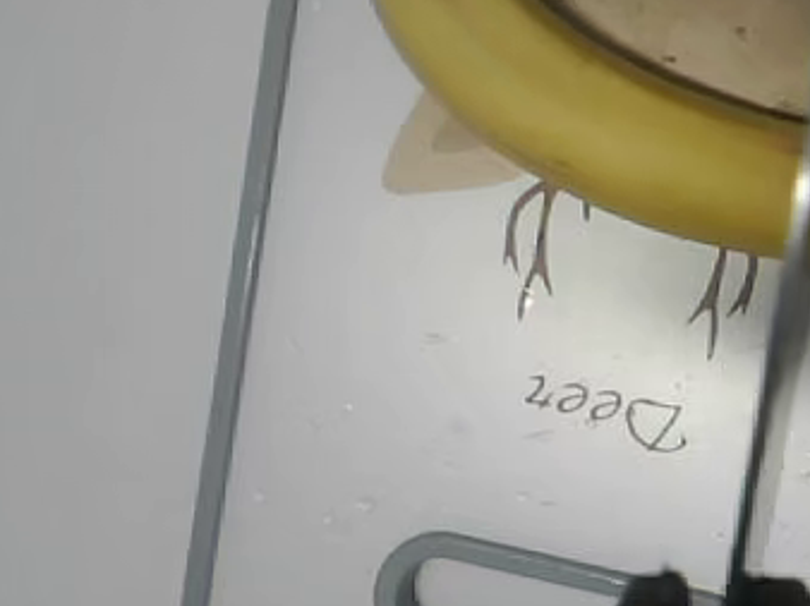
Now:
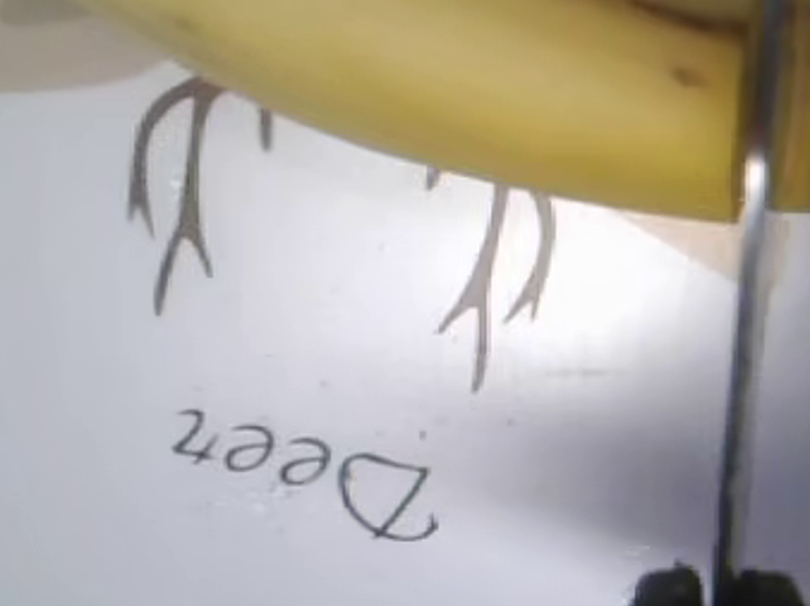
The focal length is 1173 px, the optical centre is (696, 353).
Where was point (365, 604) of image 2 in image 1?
[640, 493]
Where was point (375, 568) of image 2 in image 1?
[647, 469]
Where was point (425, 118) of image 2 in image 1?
[708, 203]
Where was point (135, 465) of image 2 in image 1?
[502, 411]
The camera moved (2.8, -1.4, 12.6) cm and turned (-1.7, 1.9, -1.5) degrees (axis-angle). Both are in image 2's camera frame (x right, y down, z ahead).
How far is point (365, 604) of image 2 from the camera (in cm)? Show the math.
In image 1: (640, 493)
Lens distortion: small
Without the rotation = (640, 493) rotated by (1.7, -1.9, 1.5) degrees = (598, 456)
Disparity in x = 598 - 365 = 233 px
Pixels from centre = 598 - 696 = -98 px
Depth = (focal length · move right - pixels from centre · move ahead) / disparity = (1173 · 2.8 - (-98) · 12.6) / 233 = (3284.4 - (-1234.8)) / 233 = 4519.2 / 233 = 19.4 cm
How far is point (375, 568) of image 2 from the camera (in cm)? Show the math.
In image 1: (647, 469)
Lens distortion: small
Without the rotation = (647, 469) rotated by (1.7, -1.9, 1.5) degrees = (606, 432)
Disparity in x = 606 - 375 = 231 px
Pixels from centre = 606 - 696 = -90 px
Depth = (focal length · move right - pixels from centre · move ahead) / disparity = (1173 · 2.8 - (-90) · 12.6) / 231 = (3284.4 - (-1134)) / 231 = 4418.4 / 231 = 19.1 cm
